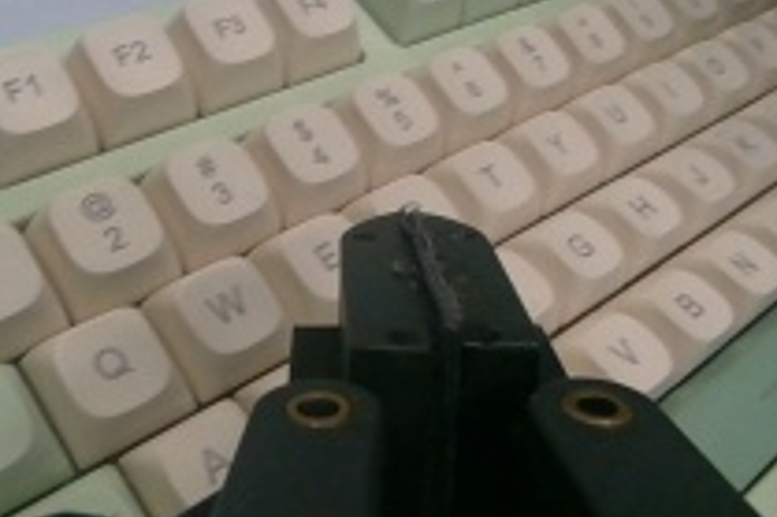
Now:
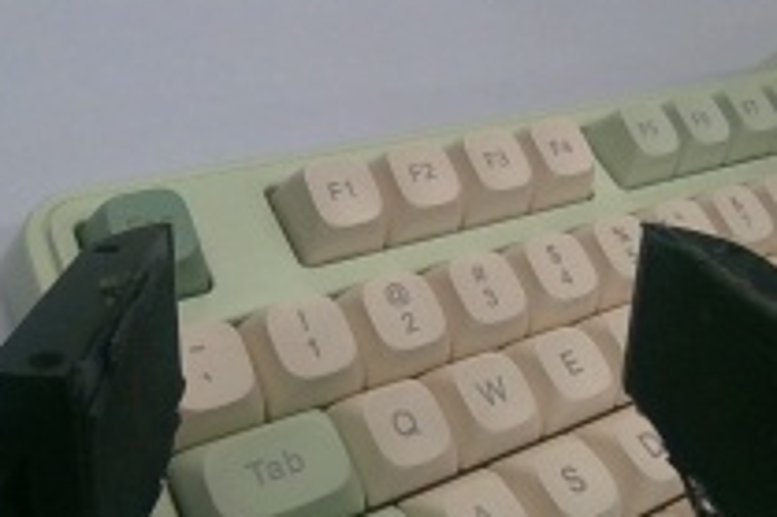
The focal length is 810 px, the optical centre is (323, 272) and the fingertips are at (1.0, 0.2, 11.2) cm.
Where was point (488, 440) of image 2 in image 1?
[223, 365]
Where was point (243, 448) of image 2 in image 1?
out of view
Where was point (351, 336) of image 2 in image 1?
[35, 267]
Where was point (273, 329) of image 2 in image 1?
out of view
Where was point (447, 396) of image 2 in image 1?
[168, 320]
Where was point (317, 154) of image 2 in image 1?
out of view
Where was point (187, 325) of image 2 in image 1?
out of view
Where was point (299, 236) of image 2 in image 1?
out of view
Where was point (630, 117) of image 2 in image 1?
out of view
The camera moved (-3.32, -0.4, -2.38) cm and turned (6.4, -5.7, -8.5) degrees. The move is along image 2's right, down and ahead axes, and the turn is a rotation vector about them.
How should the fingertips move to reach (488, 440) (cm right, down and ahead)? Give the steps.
In image 1: (223, 365)
Lens distortion: small
With the camera's turn undone = (223, 365) rotated by (-6.4, 5.7, 8.5) degrees = (283, 447)
Shift in x = 283 − 488 = -205 px
Pixels from centre = 283 − 323 = -40 px
Depth = (focal length × move right − pixels from centre × move ahead) / shift = (810 × (-3.32) − (-40) × (-2.38)) / (-205) = (-2689.2 − 95.2) / (-205) = -2784.4 / (-205) = 13.6 cm
Right of the camera = (x − centre x) × depth / focal length = (488 − 323) × 13.6 / 810 = 2.8 cm
Down from the camera = (y − centre y) × depth / focal length = (440 − 272) × 13.6 / 810 = 2.8 cm
Offset = (right, down, depth) − fingertips = (2.8, 2.8, 13.6) − (1.0, 0.2, 11.2) = (1.8, 2.6, 2.4) cm
Between the fingers? no
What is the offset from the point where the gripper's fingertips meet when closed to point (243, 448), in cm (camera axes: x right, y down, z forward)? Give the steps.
In image 1: out of view, so can't triangulate
Estimated depth ≈ 12.1 cm
Right of the camera = (x − centre x) × depth / focal length = (243 − 323) × 12.1 / 810 = -1.2 cm
Down from the camera = (y − centre y) × depth / focal length = (448 − 272) × 12.1 / 810 = 2.6 cm
Offset = (right, down, depth) − fingertips = (-1.2, 2.6, 12.1) − (1.0, 0.2, 11.2) = (-2.2, 2.4, 0.9) cm
Between the fingers? no
